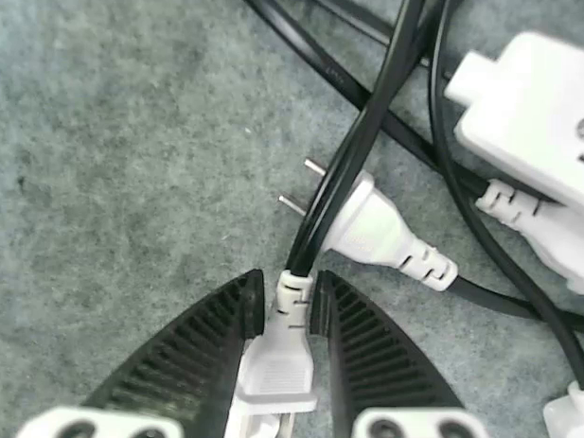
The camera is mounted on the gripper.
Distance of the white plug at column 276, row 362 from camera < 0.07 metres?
no
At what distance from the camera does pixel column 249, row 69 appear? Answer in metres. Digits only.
0.120
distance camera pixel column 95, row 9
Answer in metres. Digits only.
0.119
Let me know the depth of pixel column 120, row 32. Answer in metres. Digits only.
0.120
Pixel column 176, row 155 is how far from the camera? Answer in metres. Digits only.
0.128
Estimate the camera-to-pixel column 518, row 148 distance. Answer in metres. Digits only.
0.102
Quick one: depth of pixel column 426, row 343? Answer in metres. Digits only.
0.138
